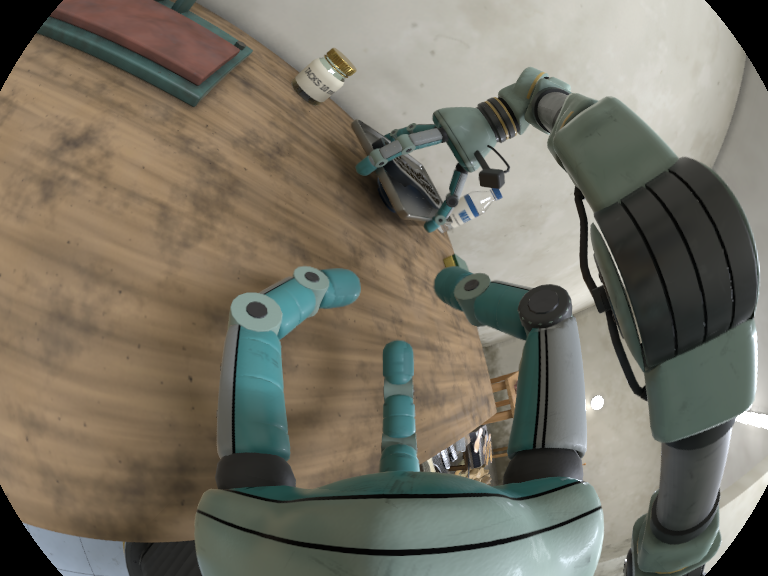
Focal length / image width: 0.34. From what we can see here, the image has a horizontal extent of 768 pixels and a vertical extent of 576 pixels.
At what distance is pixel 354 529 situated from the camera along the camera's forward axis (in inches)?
0.73

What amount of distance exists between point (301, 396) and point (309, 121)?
35.6 cm

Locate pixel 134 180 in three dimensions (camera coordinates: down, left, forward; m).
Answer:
(-0.068, 0.157, 0.100)

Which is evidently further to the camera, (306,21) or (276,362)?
(306,21)

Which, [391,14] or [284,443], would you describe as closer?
[284,443]

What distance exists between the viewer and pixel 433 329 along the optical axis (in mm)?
384

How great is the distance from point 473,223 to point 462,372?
2.085 ft

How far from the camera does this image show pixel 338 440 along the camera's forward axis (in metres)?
0.167

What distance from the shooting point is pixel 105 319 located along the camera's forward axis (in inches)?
2.87

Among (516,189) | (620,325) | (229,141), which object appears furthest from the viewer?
(516,189)

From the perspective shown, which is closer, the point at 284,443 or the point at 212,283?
the point at 284,443

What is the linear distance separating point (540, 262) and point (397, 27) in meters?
1.328

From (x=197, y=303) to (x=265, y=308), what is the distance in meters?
0.083

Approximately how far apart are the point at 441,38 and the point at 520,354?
11.905 ft

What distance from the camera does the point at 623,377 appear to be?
2.177m

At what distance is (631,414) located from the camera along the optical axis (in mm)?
1941

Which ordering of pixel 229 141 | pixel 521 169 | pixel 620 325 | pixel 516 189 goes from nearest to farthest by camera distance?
pixel 620 325 → pixel 229 141 → pixel 521 169 → pixel 516 189

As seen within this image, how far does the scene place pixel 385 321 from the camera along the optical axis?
283 millimetres

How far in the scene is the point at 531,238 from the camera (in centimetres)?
103.2

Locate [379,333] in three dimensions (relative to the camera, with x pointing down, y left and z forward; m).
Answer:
(0.047, 0.005, 0.265)

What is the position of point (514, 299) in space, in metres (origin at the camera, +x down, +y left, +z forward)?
(0.004, -0.043, 0.079)

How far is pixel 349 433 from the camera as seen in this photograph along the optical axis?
7.01 inches

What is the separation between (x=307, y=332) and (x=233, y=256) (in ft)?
0.255
